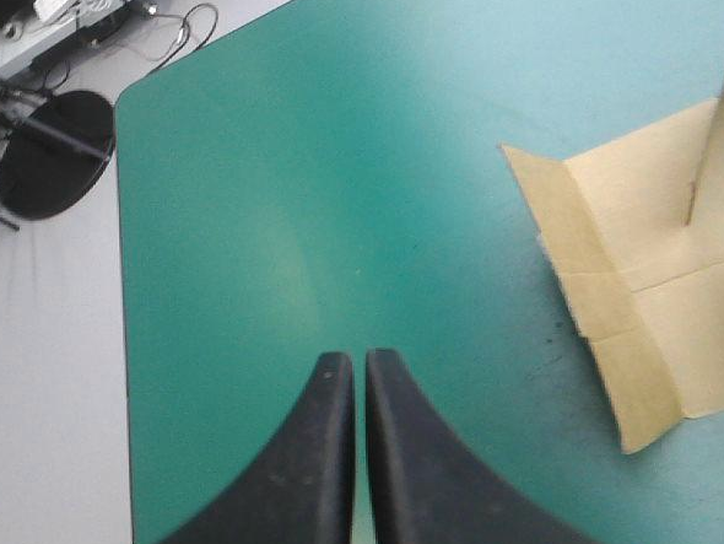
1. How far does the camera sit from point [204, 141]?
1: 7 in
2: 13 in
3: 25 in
3: 25 in
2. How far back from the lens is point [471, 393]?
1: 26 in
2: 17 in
2: 17 in
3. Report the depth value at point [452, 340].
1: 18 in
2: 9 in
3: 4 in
1: 18 in
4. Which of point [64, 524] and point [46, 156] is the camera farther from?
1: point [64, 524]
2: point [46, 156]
2: point [46, 156]
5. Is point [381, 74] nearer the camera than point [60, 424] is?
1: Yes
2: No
1: Yes
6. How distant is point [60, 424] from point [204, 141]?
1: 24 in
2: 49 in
2: 49 in
